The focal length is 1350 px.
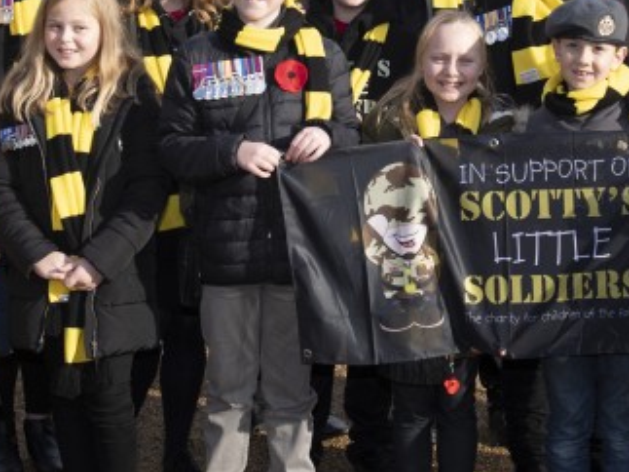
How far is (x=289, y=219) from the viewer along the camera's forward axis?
451 cm

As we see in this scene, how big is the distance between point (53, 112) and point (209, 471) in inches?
51.5

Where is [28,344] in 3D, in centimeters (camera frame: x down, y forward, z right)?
(35, 459, -94)

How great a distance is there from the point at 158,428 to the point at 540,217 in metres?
2.36

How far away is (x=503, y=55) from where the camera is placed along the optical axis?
16.4ft

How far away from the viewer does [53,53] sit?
4.64 metres

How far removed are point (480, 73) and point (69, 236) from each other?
58.2 inches

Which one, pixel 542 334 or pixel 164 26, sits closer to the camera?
pixel 542 334

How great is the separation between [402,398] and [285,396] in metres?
0.41

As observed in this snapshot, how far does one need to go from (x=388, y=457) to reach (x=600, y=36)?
6.51 feet

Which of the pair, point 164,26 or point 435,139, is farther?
point 164,26

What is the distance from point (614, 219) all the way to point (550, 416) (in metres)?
0.68

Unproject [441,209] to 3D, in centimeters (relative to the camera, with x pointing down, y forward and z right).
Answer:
(-9, 452, 42)

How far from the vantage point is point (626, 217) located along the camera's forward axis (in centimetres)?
443

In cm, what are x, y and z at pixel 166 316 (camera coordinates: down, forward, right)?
(30, 517, -55)

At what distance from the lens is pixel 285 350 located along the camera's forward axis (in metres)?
4.67

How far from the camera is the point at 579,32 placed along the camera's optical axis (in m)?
4.25

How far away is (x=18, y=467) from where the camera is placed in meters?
5.59

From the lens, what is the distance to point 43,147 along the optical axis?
4.61 metres

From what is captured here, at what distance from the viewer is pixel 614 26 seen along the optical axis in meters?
4.22
